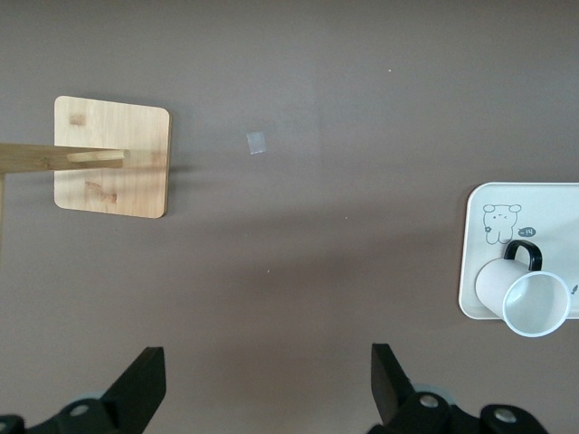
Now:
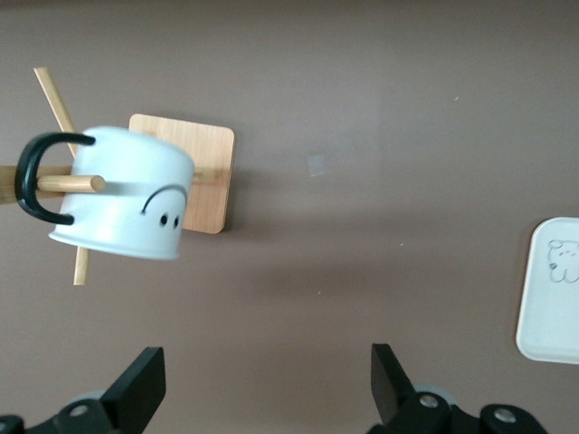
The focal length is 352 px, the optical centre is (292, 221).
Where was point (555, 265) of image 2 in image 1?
[489, 228]
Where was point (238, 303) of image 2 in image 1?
[186, 288]
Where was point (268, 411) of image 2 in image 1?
[225, 395]
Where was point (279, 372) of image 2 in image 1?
[233, 355]
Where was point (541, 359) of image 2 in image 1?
[483, 318]
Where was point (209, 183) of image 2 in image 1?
[147, 166]
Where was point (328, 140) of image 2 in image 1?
[267, 116]
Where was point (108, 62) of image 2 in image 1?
[23, 40]
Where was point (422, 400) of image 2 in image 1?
on the gripper
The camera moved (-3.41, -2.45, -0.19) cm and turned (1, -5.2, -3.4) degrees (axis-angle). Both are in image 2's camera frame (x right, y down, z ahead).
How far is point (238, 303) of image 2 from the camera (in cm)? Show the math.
Match in image 1: (186, 288)
Lens distortion: small
Corrected for the turn = (186, 288) rotated by (-1, 5.2, 3.4) degrees = (216, 287)
Shift in x = 216 − 238 = -22 px
Pixels from centre = 216 − 292 = -76 px
Depth = (focal length × move right − pixels from centre × move ahead) / shift = (352 × (-3.41) − (-76) × (-0.19)) / (-22) = (-1200.32 − 14.44) / (-22) = -1214.76 / (-22) = 55.2 cm
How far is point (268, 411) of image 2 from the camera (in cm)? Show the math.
Match in image 1: (225, 395)
Lens distortion: small
Corrected for the turn = (225, 395) rotated by (-1, 5.2, 3.4) degrees = (247, 397)
Shift in x = 247 − 268 = -21 px
Pixels from centre = 247 − 292 = -45 px
Depth = (focal length × move right − pixels from centre × move ahead) / shift = (352 × (-3.41) − (-45) × (-0.19)) / (-21) = (-1200.32 − 8.55) / (-21) = -1208.87 / (-21) = 57.6 cm
